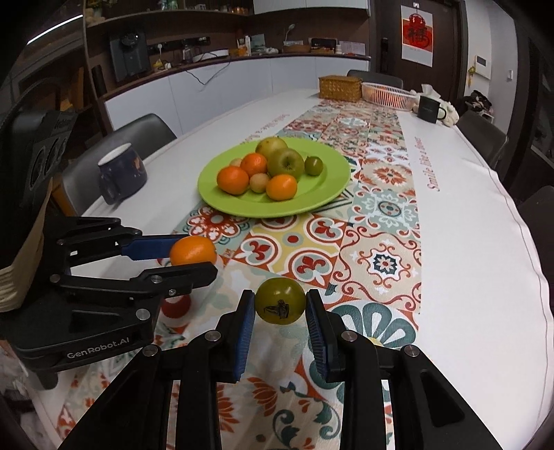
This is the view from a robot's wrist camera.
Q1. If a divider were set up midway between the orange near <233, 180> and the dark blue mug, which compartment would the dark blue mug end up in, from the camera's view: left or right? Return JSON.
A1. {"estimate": "left"}

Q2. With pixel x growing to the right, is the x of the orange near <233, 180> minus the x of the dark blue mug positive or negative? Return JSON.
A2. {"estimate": "positive"}

